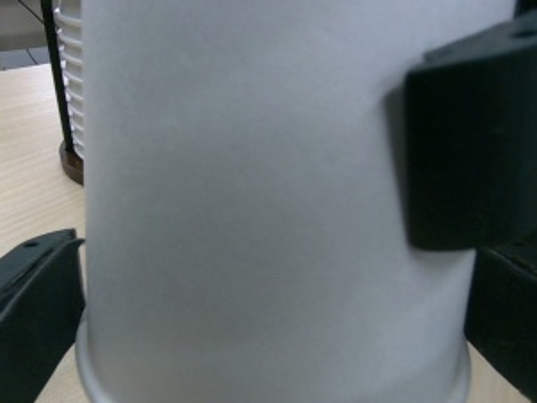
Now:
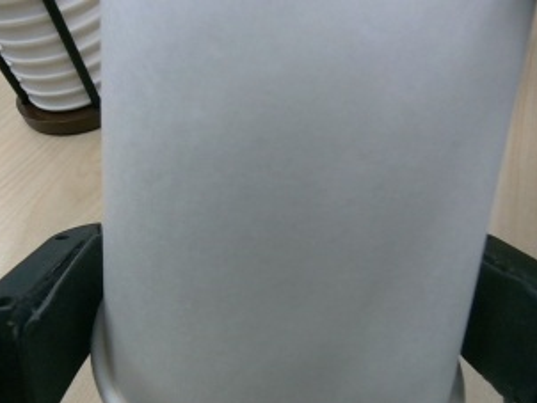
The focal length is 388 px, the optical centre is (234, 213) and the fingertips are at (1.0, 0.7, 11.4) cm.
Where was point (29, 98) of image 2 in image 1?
[74, 147]
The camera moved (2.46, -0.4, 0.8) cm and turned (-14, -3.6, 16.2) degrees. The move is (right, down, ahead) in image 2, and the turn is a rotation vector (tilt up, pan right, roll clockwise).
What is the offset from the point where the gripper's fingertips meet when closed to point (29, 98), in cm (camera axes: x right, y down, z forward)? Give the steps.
Match in image 1: (74, 147)
Lens distortion: small
With the camera's turn undone = (74, 147) rotated by (14, 3.6, -16.2) degrees = (67, 95)
Parallax in x = 67 - 29 = 38 px
Pixels from centre = 67 - 234 = -167 px
Depth = (focal length * move right - pixels from centre * move ahead) / parallax = (388 * 2.46 - (-167) * 0.8) / 38 = (954.48 - (-133.6)) / 38 = 1088.08 / 38 = 28.6 cm
Right of the camera: about -15.2 cm
Down from the camera: about -8.6 cm
From the fingertips = (right, down, depth) - fingertips = (-15.2, -8.6, 28.6) - (1.0, 0.7, 11.4) = (-16.2, -9.3, 17.2) cm
Between the fingers? no
